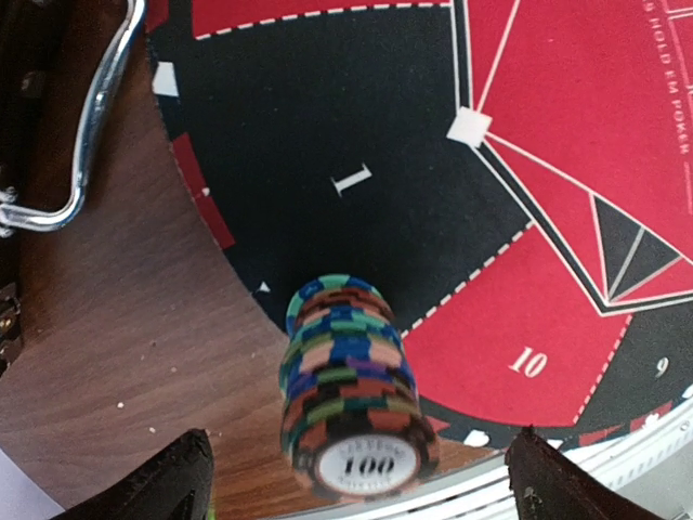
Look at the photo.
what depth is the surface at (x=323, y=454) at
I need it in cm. Approximately 8.1 centimetres.
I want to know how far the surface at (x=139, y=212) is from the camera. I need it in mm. Approximately 122 millimetres.
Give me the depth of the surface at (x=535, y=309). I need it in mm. Approximately 146 millimetres.
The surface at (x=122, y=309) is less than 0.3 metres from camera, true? Yes.
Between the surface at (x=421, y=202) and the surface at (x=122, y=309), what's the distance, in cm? Approximately 13.3 centimetres.
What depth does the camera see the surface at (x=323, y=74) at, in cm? Approximately 10.7 centimetres.
